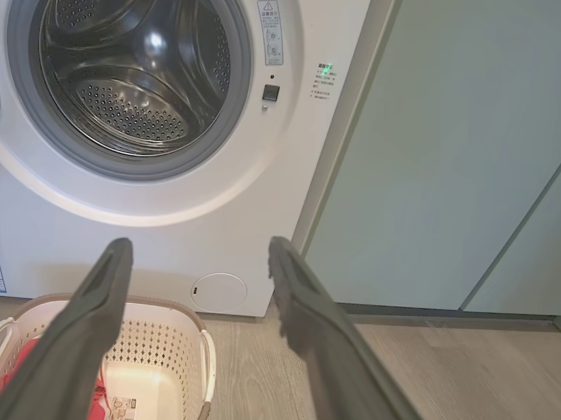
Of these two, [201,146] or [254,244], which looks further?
[254,244]

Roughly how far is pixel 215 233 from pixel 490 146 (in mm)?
475

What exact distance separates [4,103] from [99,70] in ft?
0.481

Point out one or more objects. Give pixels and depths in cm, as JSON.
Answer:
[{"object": "basket", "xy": [184, 315], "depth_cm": 54.4}]

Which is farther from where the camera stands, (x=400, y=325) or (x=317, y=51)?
(x=400, y=325)

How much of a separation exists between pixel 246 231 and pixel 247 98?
0.228 metres

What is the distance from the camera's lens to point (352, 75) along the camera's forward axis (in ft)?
1.714

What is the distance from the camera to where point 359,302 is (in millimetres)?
790

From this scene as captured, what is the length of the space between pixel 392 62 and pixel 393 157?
0.494 ft

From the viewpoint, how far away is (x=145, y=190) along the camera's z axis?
555 mm

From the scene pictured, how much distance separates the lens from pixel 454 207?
69.6 centimetres

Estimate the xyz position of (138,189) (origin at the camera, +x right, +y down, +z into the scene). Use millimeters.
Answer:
(-234, -34, 551)

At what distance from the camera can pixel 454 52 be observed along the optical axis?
529 millimetres

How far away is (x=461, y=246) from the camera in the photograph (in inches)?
29.91

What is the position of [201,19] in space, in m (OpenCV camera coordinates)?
(-0.100, -0.247, 0.438)

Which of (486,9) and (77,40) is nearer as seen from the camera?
(77,40)

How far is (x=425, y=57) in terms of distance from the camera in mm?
524

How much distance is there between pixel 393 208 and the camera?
2.177 ft
